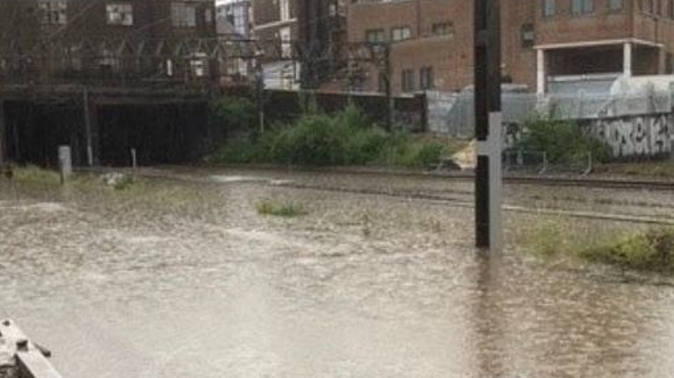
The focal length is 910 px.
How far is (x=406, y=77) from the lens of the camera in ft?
219

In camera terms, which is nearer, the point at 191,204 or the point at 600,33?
the point at 191,204

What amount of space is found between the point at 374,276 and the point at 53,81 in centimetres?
4886

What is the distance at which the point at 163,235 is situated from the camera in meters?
17.8

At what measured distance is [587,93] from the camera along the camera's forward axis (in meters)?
39.8

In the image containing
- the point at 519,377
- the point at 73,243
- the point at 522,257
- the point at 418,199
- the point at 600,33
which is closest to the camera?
the point at 519,377

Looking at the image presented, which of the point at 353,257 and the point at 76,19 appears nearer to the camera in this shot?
the point at 353,257

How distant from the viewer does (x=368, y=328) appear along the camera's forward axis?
9100 mm

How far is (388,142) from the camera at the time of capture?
145 feet

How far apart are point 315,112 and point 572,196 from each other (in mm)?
27548

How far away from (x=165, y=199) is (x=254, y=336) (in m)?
18.1

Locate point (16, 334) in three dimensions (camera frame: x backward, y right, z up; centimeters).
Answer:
(-857, -294, -134)

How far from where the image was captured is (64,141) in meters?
63.3

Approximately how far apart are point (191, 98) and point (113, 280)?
44828 millimetres

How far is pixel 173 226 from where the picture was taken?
19494 mm

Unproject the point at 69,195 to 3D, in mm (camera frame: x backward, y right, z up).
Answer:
(-29844, -8604, -204)

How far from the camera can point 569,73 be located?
195 feet

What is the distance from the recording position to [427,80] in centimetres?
6472

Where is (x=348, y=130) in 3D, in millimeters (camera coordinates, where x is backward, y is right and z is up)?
(-46618, 583, 2996)

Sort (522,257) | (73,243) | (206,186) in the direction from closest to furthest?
(522,257), (73,243), (206,186)

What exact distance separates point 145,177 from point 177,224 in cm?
2217

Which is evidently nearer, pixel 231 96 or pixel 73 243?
pixel 73 243

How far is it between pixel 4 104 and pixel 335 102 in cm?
2002
